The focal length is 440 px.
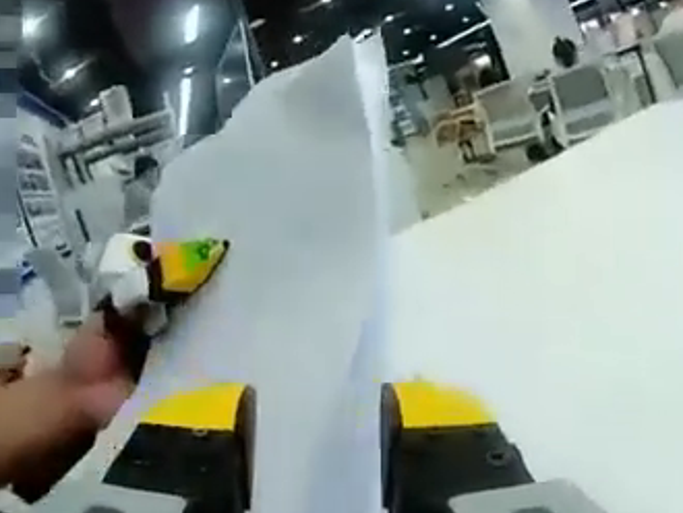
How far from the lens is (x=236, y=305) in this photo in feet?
0.809

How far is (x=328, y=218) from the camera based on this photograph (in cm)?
21.5

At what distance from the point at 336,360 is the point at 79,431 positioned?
0.258 m

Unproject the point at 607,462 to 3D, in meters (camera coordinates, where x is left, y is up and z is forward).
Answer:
(-0.116, -0.095, 0.150)

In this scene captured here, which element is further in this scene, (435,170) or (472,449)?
(435,170)

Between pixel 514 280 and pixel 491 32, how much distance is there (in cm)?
545.8

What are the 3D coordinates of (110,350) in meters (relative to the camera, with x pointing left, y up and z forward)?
(0.180, -0.081, 0.307)

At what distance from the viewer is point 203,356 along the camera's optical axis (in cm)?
25.6

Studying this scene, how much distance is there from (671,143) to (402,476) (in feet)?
2.277

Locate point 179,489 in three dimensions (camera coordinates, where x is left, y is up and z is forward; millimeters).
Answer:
(29, -44, 69)

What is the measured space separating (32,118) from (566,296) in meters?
4.803

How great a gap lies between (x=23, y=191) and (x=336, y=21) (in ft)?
12.311

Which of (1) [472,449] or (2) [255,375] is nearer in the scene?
(1) [472,449]

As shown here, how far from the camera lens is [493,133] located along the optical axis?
3411 mm

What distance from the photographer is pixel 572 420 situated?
18.5cm

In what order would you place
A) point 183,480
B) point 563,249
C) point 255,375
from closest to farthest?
point 183,480 < point 255,375 < point 563,249

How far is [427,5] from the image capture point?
4603 millimetres

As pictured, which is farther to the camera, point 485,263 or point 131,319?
point 485,263

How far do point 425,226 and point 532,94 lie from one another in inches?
120.97

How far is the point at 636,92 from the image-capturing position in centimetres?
277.9

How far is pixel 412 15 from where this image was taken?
4626mm

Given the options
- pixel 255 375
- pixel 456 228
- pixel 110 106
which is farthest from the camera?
pixel 110 106

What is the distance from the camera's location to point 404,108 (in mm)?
4789
